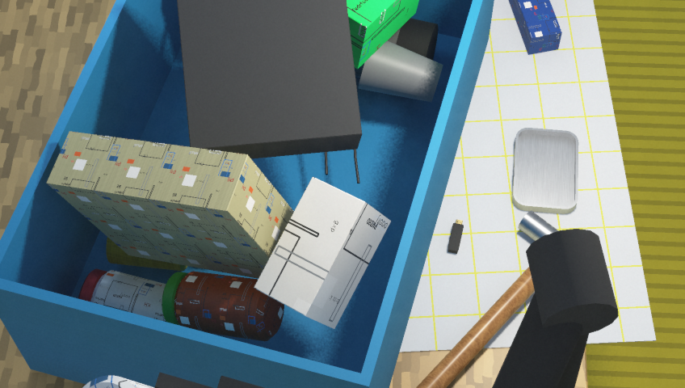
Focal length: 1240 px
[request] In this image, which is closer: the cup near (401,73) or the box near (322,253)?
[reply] Of the cup near (401,73) and the box near (322,253), the shallower in depth is the box.
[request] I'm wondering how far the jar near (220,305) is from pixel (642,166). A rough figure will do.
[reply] From pixel (642,166) to the jar near (220,305) it is 1.5 m.
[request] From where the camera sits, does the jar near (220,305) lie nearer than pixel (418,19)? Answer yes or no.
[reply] yes
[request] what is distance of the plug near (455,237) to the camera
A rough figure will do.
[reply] The camera sees the plug near (455,237) at a depth of 1.5 m.
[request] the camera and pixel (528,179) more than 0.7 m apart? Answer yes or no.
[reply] yes
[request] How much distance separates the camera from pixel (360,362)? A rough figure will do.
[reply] From the viewpoint of this photo, pixel (360,362) is 1.4 m away.
